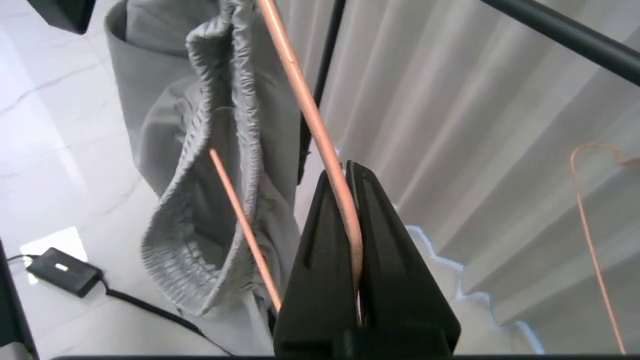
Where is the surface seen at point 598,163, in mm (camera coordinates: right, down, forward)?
(756, -42, 857)

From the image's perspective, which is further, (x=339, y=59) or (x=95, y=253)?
(x=339, y=59)

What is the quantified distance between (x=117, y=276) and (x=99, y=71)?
4.075 feet

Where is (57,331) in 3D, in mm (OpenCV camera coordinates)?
(-793, 464, 966)

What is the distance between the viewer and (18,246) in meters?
1.090

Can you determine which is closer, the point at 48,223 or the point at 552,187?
the point at 552,187

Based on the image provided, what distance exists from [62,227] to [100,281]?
27.6 cm

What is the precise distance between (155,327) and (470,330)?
1.154 meters

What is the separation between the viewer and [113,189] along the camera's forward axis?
1.328 m

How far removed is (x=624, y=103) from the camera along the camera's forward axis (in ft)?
2.567

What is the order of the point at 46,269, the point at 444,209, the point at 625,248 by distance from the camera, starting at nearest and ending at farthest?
the point at 625,248
the point at 46,269
the point at 444,209

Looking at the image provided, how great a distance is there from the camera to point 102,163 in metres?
1.392

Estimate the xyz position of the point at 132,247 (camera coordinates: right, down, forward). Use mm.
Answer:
(-691, 254, 1191)

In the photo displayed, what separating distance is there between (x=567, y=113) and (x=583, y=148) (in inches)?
4.17

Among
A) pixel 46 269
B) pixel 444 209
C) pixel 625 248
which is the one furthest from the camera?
pixel 444 209

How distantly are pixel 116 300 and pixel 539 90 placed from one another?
147.1 cm

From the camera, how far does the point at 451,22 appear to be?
1.045 meters

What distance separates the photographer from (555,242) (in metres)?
1.007

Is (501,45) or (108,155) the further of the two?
(108,155)

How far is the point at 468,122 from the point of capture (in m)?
1.108

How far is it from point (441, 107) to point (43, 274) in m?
1.476

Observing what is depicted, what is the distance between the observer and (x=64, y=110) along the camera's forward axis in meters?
1.526

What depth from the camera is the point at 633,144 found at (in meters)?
0.789
